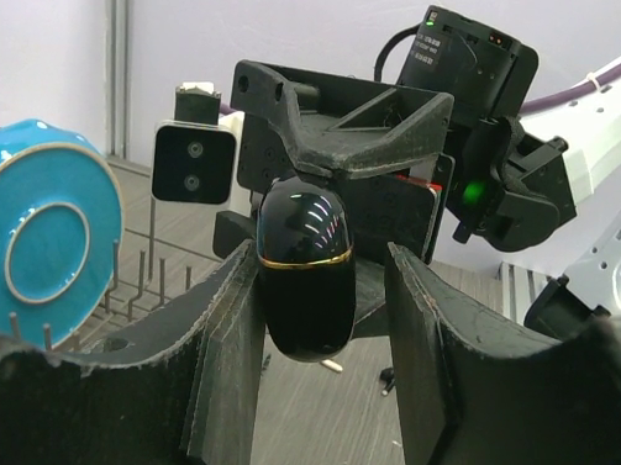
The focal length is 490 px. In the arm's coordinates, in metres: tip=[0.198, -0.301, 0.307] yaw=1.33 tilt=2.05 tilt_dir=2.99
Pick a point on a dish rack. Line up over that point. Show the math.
Dish rack: at (130, 308)
Going straight down, the gripper lands at: (327, 254)
Offset right in the image ≈ -0.159 m
Offset up in the image ≈ 0.263 m (as if seen from straight overhead; perspective puts the point's pixel below the landing spot)
Image right, in the arm's axes = (cos(yaw), sin(yaw)) = (cos(1.33), sin(1.33)) = (0.238, 0.971)
Image up, in the arm's axes = (-sin(yaw), cos(yaw)) = (-0.971, 0.238)
Move = offset right × image right + offset up × image up = -0.159 × (0.238, 0.971) + 0.263 × (-0.971, 0.238) = (-0.293, -0.092) m
Target = tip + move = (0.198, -0.301) + (-0.293, -0.092) = (-0.095, -0.393) m
Length of the move = √((-0.293)² + (-0.092)²) = 0.307 m
Already lined up (within 0.02 m)? 0.307 ≥ 0.02, so no
